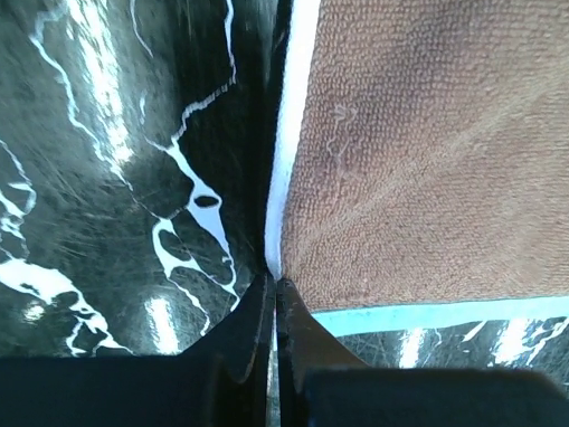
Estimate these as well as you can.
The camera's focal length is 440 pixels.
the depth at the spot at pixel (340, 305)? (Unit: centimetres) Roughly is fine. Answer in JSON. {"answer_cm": 16}
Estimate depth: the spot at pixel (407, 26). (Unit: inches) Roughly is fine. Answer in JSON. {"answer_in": 5}
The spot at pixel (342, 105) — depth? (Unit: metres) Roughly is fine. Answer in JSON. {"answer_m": 0.12}
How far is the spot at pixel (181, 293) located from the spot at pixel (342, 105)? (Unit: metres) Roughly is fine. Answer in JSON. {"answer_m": 0.08}
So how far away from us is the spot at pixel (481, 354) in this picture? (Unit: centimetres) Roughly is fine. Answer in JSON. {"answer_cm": 20}
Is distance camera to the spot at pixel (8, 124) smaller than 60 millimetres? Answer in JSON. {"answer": false}
